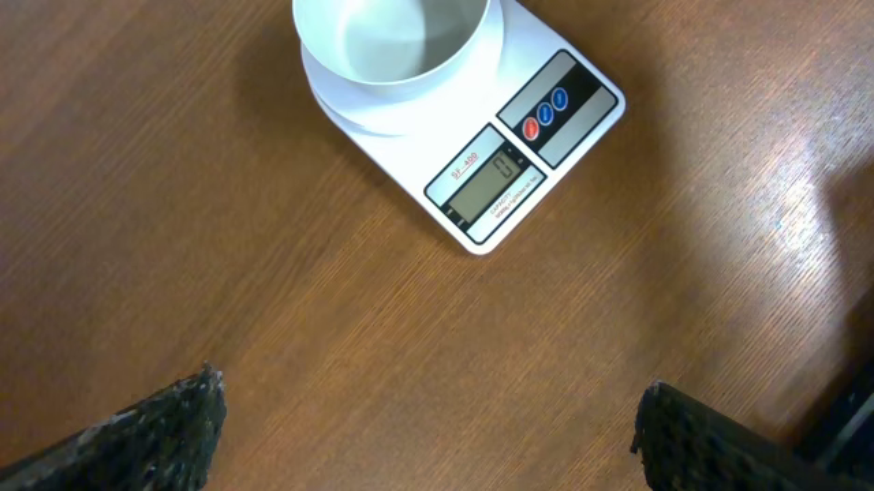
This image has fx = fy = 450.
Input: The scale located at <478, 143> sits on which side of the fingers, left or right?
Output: I'm going with right.
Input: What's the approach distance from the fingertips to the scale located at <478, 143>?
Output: 23.6 cm in the pointing direction.
